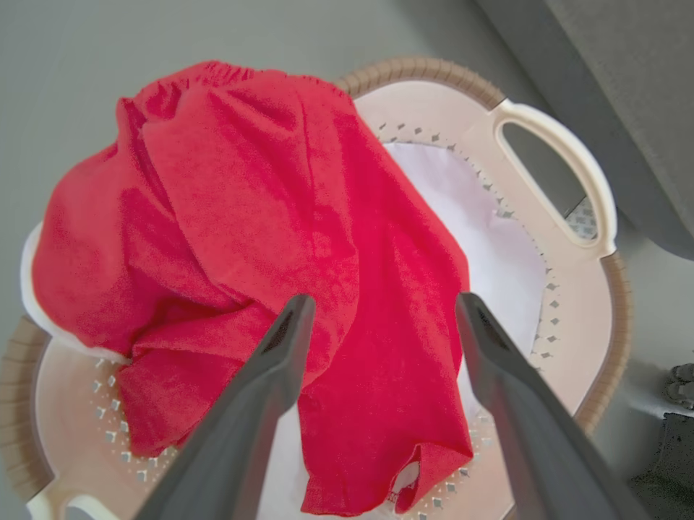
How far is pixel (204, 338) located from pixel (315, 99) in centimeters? 11.3
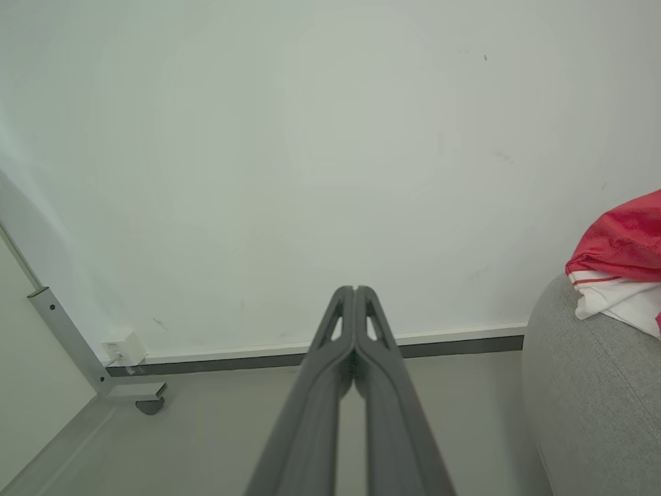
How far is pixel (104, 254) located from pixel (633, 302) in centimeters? 104.2
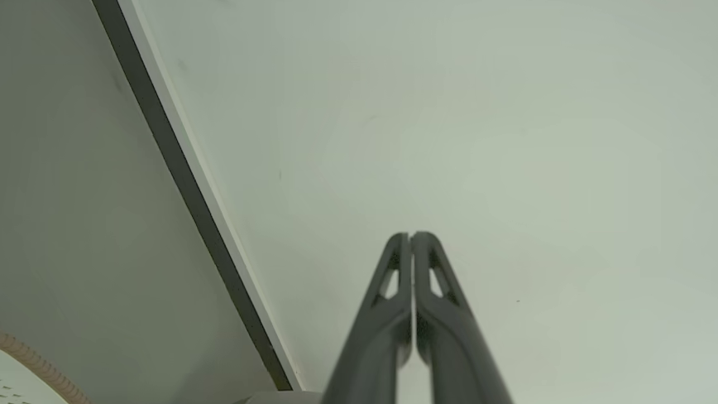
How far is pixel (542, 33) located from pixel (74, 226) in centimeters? 68.9
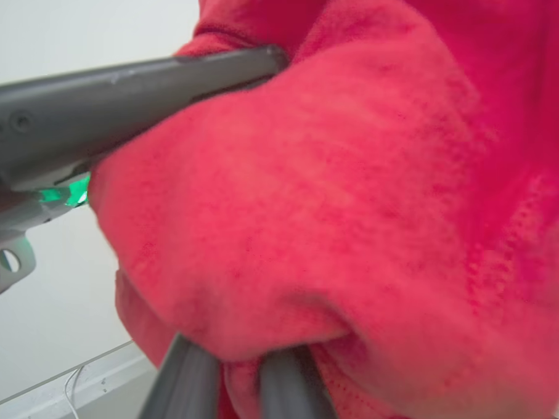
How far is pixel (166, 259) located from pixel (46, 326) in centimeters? 65.4
